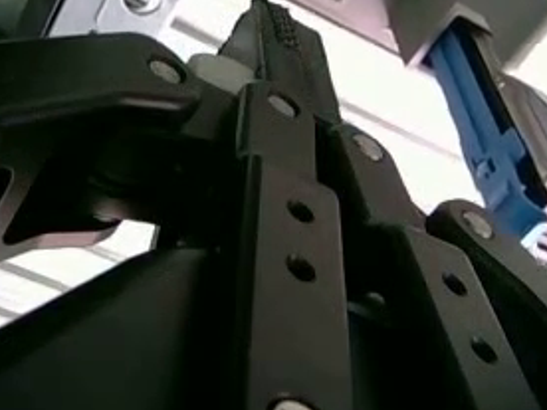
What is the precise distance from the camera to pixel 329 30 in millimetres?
382

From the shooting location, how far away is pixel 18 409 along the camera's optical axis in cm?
6.5

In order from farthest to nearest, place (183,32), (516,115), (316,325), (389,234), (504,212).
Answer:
1. (183,32)
2. (516,115)
3. (504,212)
4. (389,234)
5. (316,325)

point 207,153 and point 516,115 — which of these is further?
point 516,115

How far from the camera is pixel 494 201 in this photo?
10.43 inches

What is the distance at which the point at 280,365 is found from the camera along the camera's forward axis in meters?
0.072

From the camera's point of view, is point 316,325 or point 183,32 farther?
point 183,32

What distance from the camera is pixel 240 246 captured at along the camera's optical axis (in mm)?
86

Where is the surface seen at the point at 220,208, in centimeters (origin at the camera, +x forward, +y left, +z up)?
(10.4, 0.7, 0.0)

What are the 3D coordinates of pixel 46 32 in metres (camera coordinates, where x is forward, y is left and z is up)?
(0.193, 0.058, 0.044)

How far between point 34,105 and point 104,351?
3.4 centimetres

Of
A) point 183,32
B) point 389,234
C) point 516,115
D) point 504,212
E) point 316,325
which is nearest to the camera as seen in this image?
point 316,325

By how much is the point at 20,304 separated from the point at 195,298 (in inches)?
17.17

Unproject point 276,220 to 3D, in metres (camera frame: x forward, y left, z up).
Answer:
(0.091, 0.000, -0.002)

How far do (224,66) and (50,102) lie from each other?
0.046m

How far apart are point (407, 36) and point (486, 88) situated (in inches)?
2.44

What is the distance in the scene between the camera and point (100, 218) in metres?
0.110

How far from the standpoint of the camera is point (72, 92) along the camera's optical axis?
0.098m

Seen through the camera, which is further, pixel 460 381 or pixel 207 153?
pixel 207 153

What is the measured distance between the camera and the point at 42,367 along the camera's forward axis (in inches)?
2.72

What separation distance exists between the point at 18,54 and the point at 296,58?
0.190ft

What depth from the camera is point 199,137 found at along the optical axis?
0.111 metres

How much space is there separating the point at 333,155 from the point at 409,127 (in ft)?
1.009
